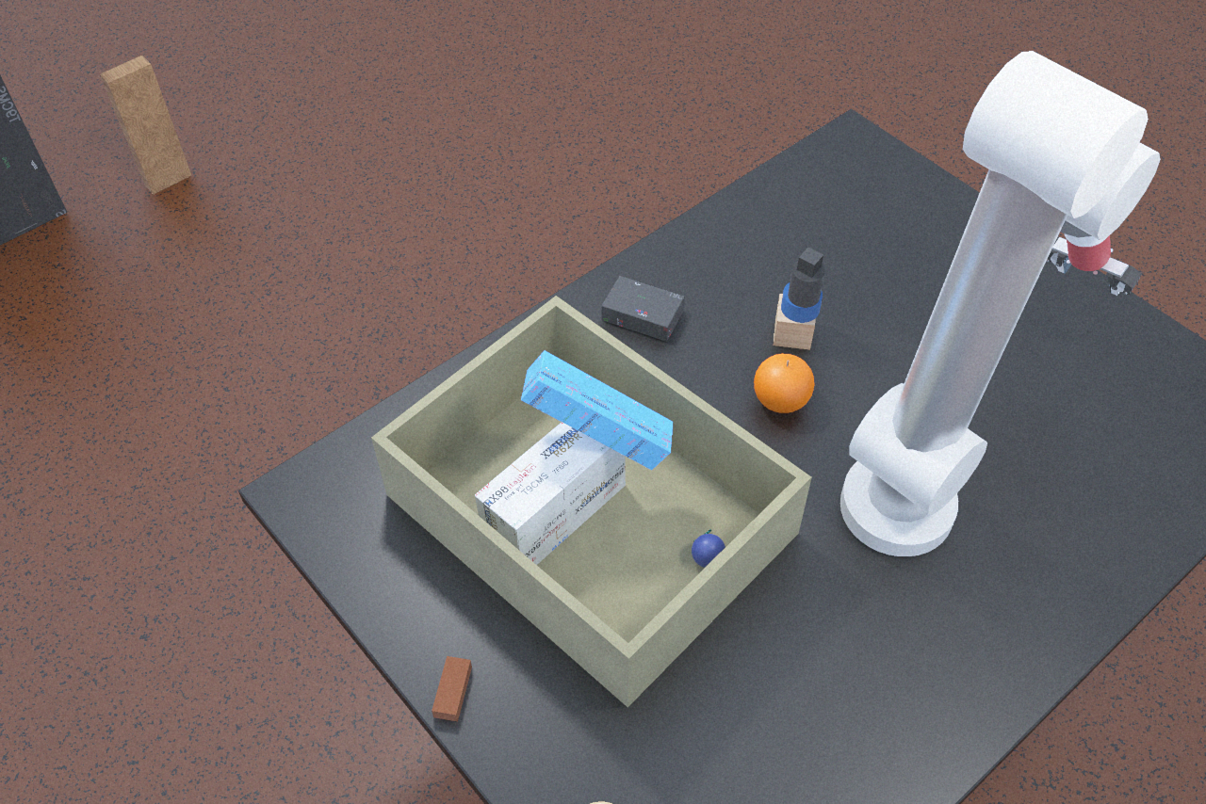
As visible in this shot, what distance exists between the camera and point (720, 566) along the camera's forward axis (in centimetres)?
127.2

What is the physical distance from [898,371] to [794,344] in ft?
0.458

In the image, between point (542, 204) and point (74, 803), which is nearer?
point (74, 803)

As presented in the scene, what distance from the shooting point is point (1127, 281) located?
140.4 cm

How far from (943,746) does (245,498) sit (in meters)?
0.857

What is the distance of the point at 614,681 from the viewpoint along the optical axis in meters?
1.281

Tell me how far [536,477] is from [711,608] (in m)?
0.243

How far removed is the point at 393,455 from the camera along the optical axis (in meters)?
1.362

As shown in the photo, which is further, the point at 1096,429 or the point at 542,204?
the point at 542,204

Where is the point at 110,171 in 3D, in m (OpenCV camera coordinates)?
(-1.171, -0.548, 2.867)

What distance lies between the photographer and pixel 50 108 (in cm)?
301.0

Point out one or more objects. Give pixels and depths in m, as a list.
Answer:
- box (643,308): 1.615 m
- cylinder (805,287): 1.521 m

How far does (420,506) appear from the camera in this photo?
1.400 metres

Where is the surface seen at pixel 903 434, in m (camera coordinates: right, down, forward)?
(0.324, 0.035, 1.304)

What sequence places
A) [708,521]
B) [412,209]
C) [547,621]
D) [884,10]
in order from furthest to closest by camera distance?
1. [884,10]
2. [412,209]
3. [708,521]
4. [547,621]

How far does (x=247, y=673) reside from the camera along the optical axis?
2.083 metres

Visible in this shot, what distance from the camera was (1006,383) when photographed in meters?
1.571

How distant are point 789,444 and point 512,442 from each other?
13.70 inches
